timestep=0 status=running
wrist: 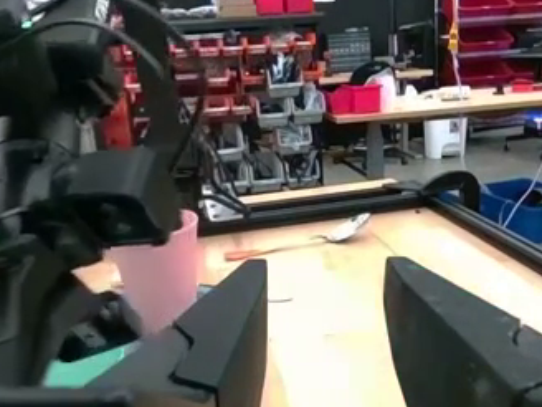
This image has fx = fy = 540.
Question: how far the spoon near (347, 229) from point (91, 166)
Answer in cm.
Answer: 48.5 cm.

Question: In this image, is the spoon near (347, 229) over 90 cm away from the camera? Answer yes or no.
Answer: No.

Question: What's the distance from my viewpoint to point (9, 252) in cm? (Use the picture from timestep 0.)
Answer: 24.0 cm.

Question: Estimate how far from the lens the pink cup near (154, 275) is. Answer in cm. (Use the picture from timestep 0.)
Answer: 46.2 cm.

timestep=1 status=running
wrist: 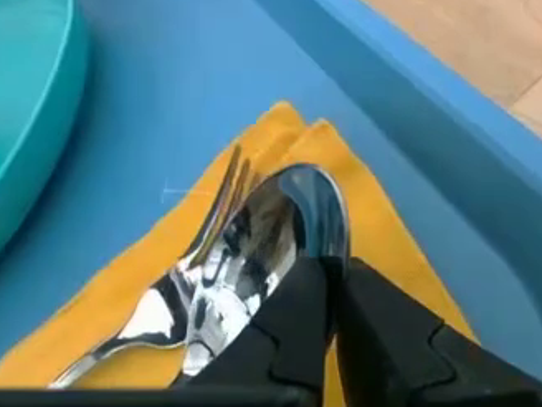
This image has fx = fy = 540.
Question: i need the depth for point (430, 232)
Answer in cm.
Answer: 14.2 cm.

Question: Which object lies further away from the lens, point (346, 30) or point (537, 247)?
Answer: Point (346, 30).

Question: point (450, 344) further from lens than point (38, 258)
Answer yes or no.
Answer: No.

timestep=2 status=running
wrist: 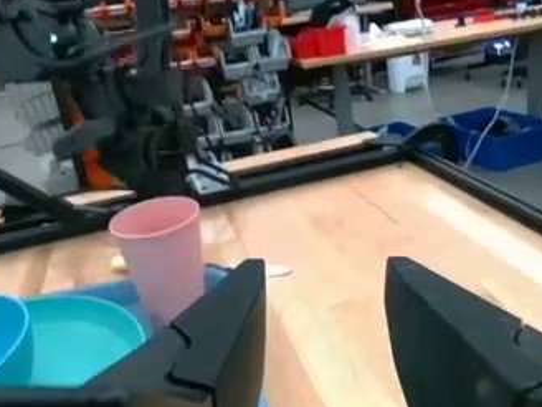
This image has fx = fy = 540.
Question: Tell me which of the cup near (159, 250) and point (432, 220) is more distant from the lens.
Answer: Point (432, 220).

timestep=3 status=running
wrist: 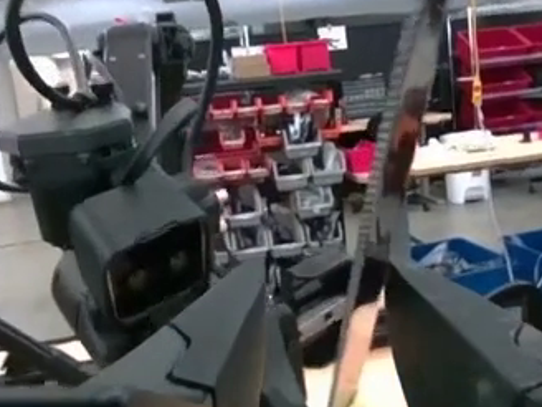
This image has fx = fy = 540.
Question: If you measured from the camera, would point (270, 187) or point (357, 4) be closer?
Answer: Point (270, 187).

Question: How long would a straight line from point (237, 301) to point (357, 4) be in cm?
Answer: 510.9 cm.

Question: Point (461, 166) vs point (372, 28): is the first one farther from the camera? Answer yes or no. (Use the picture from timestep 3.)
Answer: No.

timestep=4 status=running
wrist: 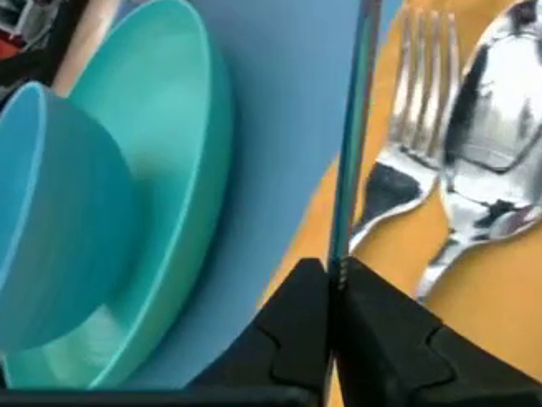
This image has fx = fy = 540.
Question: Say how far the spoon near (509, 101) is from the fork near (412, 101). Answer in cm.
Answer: 3.7 cm.

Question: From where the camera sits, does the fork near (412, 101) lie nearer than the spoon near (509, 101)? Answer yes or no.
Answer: No.

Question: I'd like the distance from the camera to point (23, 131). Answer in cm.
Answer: 32.4 cm.

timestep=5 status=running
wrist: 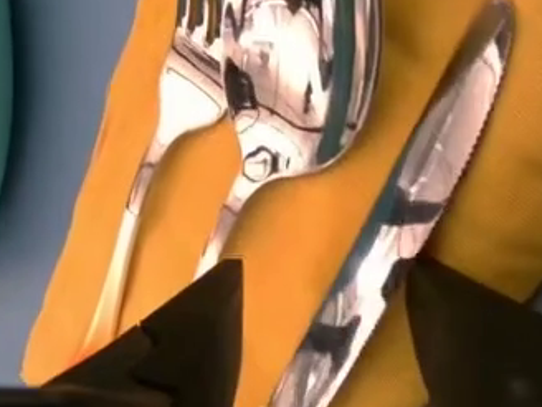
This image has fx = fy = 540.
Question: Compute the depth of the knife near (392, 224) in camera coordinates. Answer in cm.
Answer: 9.5 cm.

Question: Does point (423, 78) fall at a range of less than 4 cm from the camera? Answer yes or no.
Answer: No.

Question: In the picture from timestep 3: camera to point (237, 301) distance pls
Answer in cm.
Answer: 8.4 cm.

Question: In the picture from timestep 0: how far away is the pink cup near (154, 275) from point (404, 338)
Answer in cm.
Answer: 39.0 cm.

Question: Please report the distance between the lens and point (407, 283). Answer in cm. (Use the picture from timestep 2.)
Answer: 9.2 cm.

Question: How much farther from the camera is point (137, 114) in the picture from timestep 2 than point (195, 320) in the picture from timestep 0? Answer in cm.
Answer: 50.1 cm.

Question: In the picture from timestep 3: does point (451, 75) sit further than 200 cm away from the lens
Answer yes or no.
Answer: Yes.

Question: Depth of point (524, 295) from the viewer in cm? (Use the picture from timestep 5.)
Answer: 9.1 cm.

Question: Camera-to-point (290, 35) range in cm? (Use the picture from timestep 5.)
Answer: 9.8 cm.

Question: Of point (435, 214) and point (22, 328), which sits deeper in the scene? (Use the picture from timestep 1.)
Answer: Point (22, 328).

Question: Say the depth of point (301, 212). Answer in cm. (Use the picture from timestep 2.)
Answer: 70.5 cm.

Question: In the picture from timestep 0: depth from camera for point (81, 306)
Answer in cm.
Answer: 27.6 cm.

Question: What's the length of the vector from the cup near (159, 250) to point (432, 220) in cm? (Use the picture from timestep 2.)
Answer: 33.5 cm.

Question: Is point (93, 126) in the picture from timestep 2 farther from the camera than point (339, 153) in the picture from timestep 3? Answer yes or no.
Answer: No.

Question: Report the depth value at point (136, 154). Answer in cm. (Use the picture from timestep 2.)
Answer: 55.8 cm.

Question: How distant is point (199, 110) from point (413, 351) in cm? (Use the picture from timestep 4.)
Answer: 25.5 cm.

